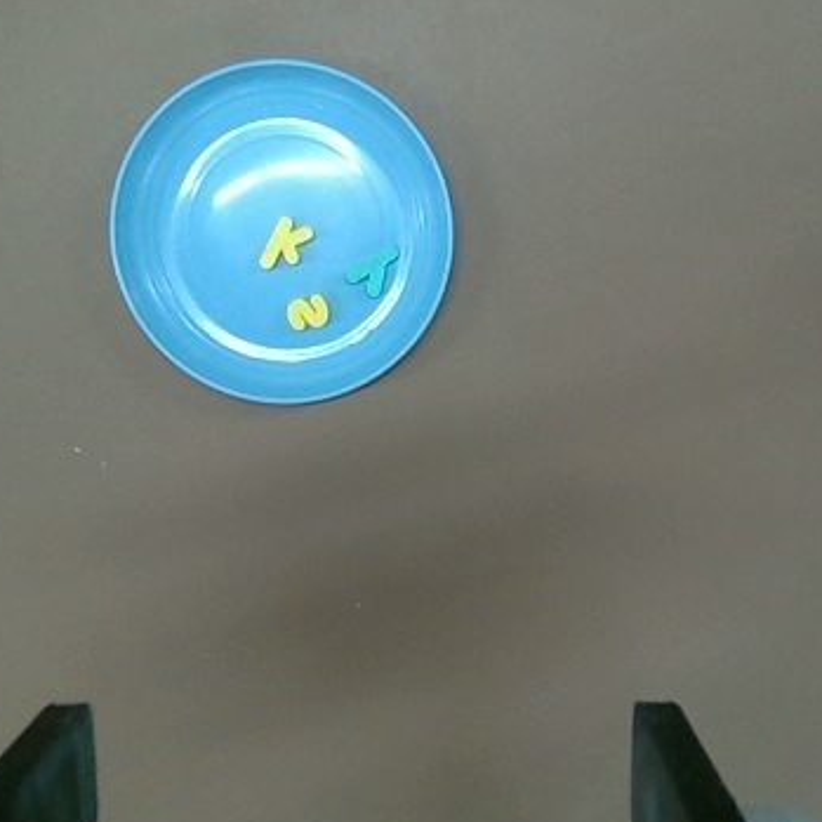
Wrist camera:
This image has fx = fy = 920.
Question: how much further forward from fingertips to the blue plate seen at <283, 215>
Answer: Roughly 39.0cm.

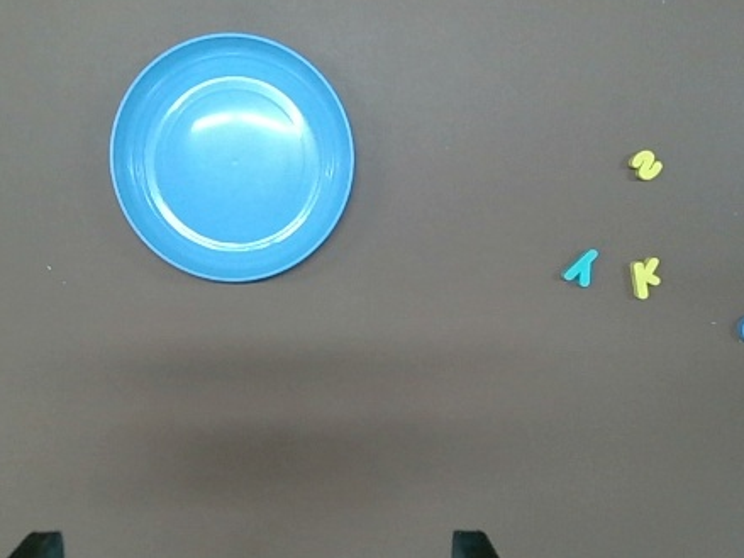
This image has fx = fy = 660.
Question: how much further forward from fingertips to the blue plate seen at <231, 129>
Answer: Roughly 39.4cm.

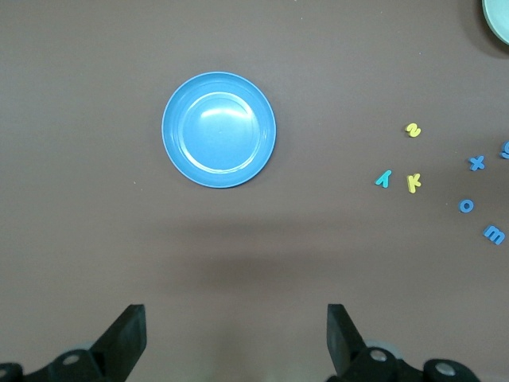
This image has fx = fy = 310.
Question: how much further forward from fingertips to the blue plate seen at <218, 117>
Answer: Roughly 39.6cm.

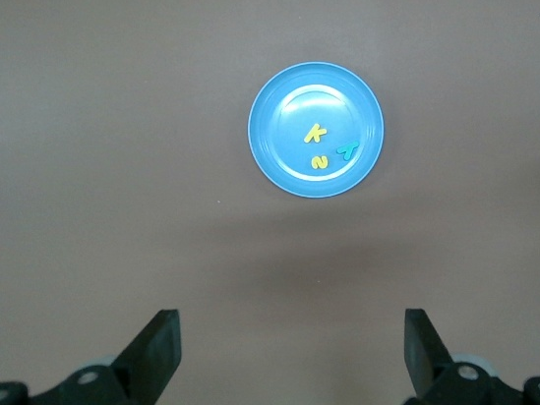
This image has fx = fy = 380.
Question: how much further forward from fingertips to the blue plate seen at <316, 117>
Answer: Roughly 41.6cm.

